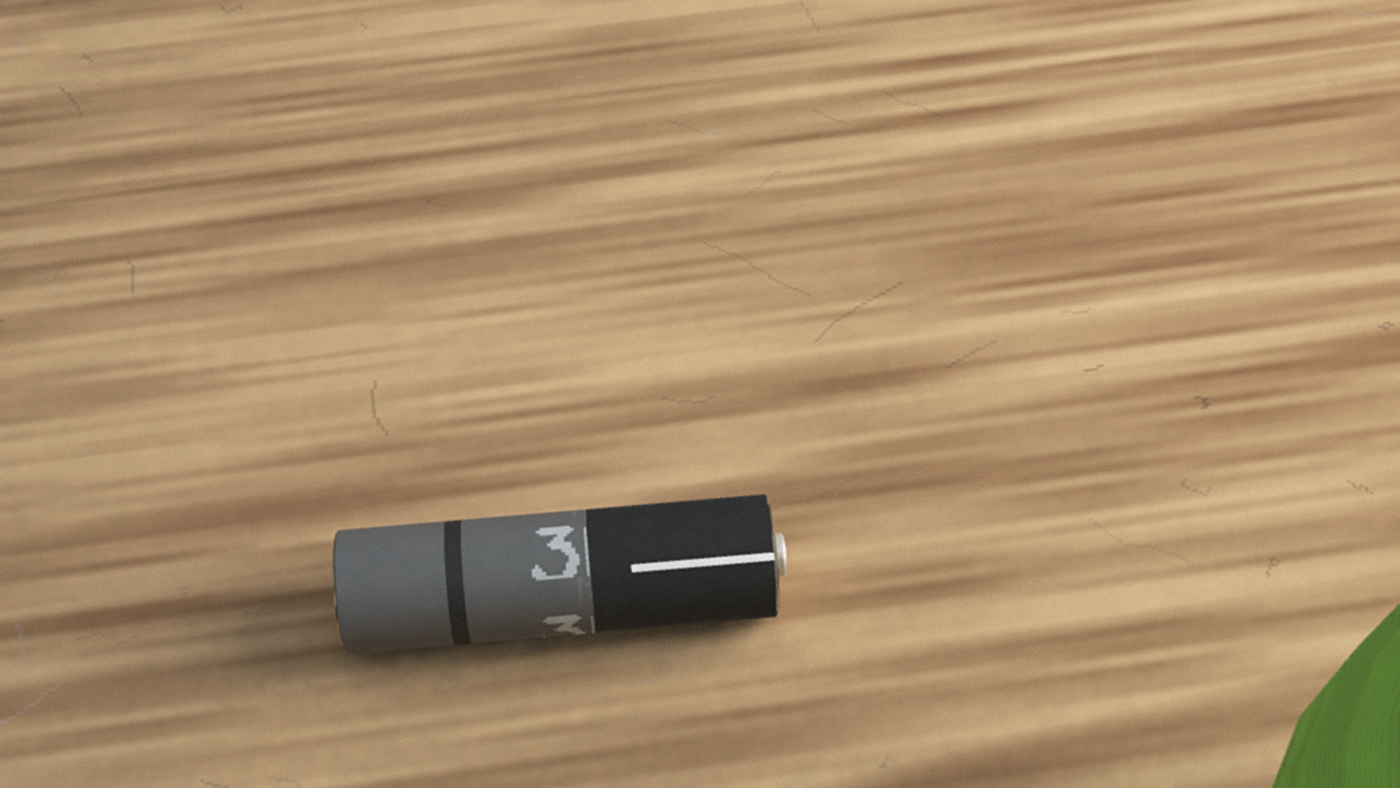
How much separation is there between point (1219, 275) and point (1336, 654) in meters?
0.06

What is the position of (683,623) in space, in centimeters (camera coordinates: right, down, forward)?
(-0.2, 2.6, 27.8)

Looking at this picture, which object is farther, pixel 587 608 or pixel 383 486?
pixel 383 486

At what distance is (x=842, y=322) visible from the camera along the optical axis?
31.3 centimetres

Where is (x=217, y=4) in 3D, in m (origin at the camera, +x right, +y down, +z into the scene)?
(-0.071, -0.057, 0.355)

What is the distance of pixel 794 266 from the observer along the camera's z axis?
320 millimetres

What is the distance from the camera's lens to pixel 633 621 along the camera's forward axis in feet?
0.91

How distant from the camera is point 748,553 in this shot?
274mm

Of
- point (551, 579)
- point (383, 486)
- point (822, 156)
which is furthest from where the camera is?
point (822, 156)

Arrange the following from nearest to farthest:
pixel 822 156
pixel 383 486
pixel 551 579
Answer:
1. pixel 551 579
2. pixel 383 486
3. pixel 822 156

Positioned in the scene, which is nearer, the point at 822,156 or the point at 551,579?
the point at 551,579

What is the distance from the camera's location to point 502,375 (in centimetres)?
30.9

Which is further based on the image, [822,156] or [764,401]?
[822,156]

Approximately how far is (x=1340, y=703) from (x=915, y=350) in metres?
0.11

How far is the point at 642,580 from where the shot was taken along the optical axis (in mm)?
273

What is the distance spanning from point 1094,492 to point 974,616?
24 millimetres

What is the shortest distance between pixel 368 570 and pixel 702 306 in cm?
6.5

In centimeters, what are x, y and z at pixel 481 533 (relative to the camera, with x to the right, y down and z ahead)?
(-2.5, 1.6, 27.5)

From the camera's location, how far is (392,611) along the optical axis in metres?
0.27

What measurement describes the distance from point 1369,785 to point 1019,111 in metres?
0.15

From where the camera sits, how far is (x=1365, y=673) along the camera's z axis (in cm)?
21.3

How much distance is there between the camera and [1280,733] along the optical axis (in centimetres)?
27.3

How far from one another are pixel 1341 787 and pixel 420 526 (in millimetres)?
113
